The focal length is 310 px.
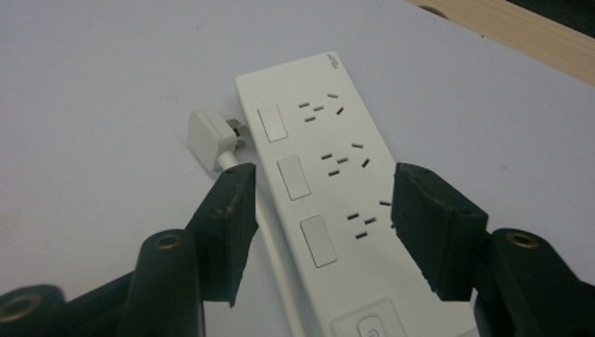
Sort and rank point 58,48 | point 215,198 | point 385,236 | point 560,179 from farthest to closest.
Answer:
point 58,48
point 560,179
point 385,236
point 215,198

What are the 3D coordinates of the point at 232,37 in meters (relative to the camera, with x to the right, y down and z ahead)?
(-0.059, -0.120, 0.279)

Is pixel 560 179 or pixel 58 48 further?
pixel 58 48

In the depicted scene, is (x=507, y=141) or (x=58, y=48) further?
(x=58, y=48)

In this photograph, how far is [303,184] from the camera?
199mm

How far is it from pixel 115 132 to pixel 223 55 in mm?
111

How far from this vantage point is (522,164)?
0.24m

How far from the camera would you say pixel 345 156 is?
0.682ft

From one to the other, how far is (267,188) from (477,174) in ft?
0.53

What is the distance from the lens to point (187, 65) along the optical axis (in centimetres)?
26.5

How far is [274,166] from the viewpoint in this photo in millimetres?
204

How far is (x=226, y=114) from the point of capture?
247 millimetres

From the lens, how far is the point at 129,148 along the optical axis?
23.3 cm

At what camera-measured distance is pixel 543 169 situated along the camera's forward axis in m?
0.24

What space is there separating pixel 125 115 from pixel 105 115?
0.62 inches

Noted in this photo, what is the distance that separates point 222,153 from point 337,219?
0.09m

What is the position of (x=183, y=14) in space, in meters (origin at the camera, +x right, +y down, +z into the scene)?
(-0.108, -0.146, 0.288)
